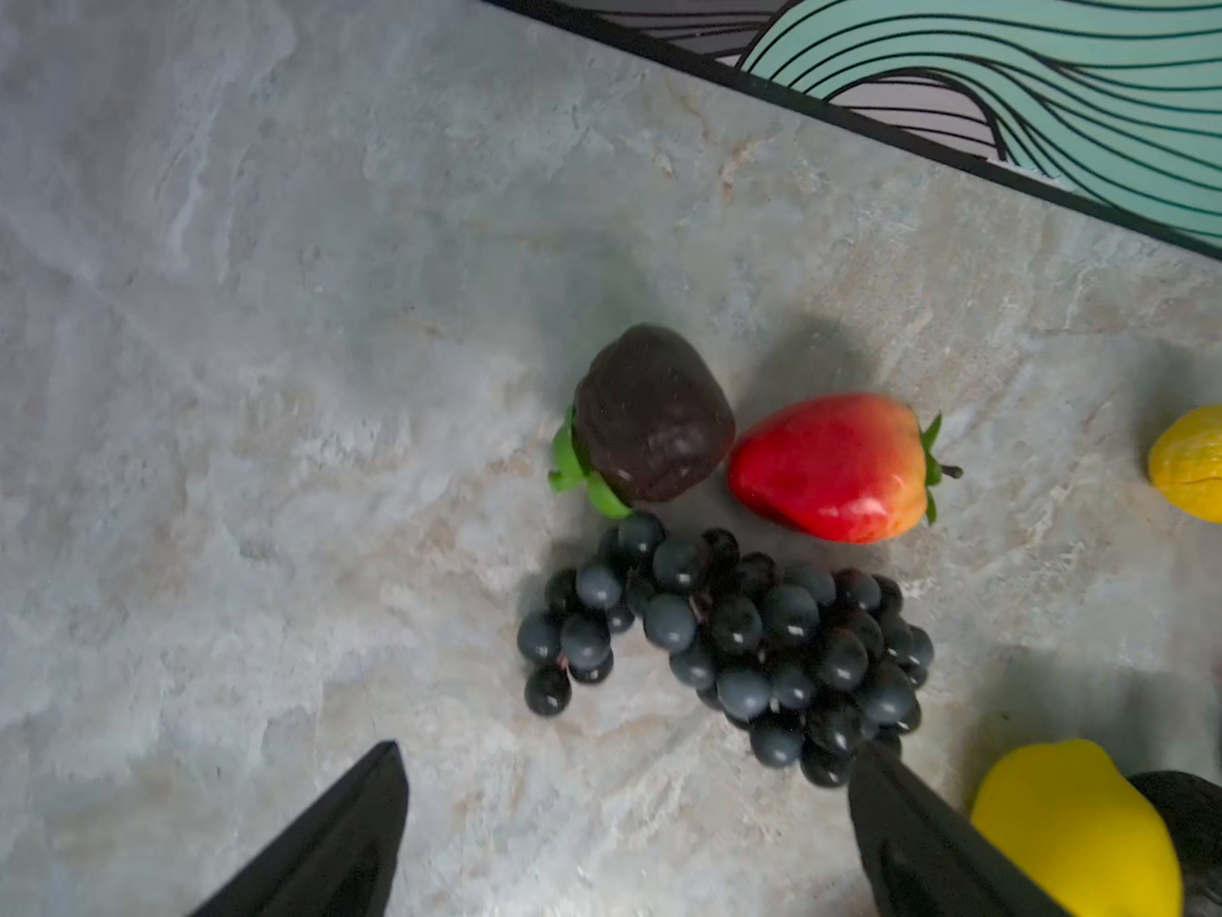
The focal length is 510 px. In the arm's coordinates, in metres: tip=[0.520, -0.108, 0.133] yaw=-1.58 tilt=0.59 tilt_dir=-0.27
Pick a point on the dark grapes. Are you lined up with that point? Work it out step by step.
Dark grapes: at (738, 627)
Where the gripper would land: (579, 654)
Offset right in the picture ≈ 0.050 m
Offset up in the picture ≈ 0.010 m
Picture right, in the arm's axes = (cos(yaw), sin(yaw)) = (cos(-1.58), sin(-1.58)) = (-0.009, -1.000)
Picture up, in the arm's axes = (-sin(yaw), cos(yaw)) = (1.000, -0.009)
Move = offset right * picture right + offset up * picture up = 0.050 * (-0.009, -1.000) + 0.010 * (1.000, -0.009) = (0.010, -0.050) m
New position = tip + move = (0.520, -0.108) + (0.010, -0.050) = (0.530, -0.158) m
Distance to move = sqrt(0.010^2 + (-0.050)^2) = 0.051 m
Lined up (within 0.02 m)? 0.051 >= 0.02, so no
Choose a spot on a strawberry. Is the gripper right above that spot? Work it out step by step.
Strawberry: at (833, 468)
Where the gripper would land: (579, 654)
Offset right in the picture ≈ 0.093 m
Offset up in the picture ≈ 0.061 m
Picture right, in the arm's axes = (cos(yaw), sin(yaw)) = (cos(-1.58), sin(-1.58)) = (-0.009, -1.000)
Picture up, in the arm's axes = (-sin(yaw), cos(yaw)) = (1.000, -0.009)
Move = offset right * picture right + offset up * picture up = 0.093 * (-0.009, -1.000) + 0.061 * (1.000, -0.009) = (0.060, -0.094) m
New position = tip + move = (0.520, -0.108) + (0.060, -0.094) = (0.580, -0.202) m
Distance to move = sqrt(0.060^2 + (-0.094)^2) = 0.112 m
Lined up (within 0.02 m)? 0.112 >= 0.02, so no
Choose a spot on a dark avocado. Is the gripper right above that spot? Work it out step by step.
Dark avocado: at (650, 413)
Where the gripper would land: (579, 654)
Offset right in the picture ≈ 0.020 m
Offset up in the picture ≈ 0.075 m
Picture right, in the arm's axes = (cos(yaw), sin(yaw)) = (cos(-1.58), sin(-1.58)) = (-0.009, -1.000)
Picture up, in the arm's axes = (-sin(yaw), cos(yaw)) = (1.000, -0.009)
Move = offset right * picture right + offset up * picture up = 0.020 * (-0.009, -1.000) + 0.075 * (1.000, -0.009) = (0.075, -0.021) m
New position = tip + move = (0.520, -0.108) + (0.075, -0.021) = (0.595, -0.129) m
Distance to move = sqrt(0.075^2 + (-0.021)^2) = 0.078 m
Lined up (within 0.02 m)? 0.078 >= 0.02, so no
